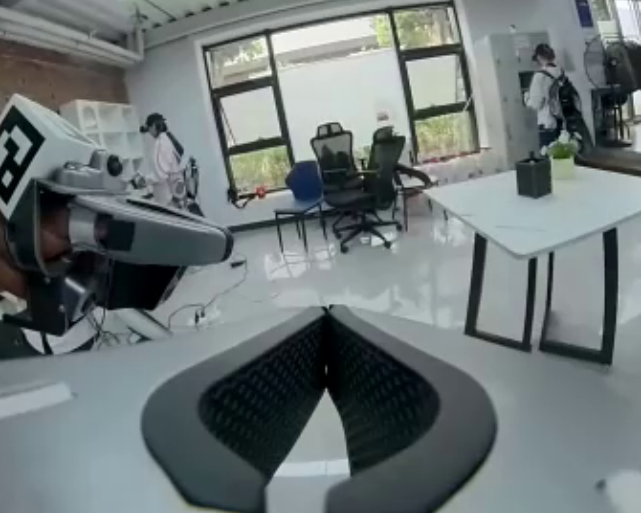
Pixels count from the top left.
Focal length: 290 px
Estimate the distance from the camera to pixel <496, 232>. A rough figure will do. Write numbers in words.
Sixty-nine centimetres

Compare the depth of pixel <552, 257> and pixel <194, 73>; which is closer to the camera?
Pixel <552, 257>

State how much farther from the camera pixel <364, 240> is than pixel <462, 301>. A rough figure will do. Write numbers in words.
One hundred ten centimetres

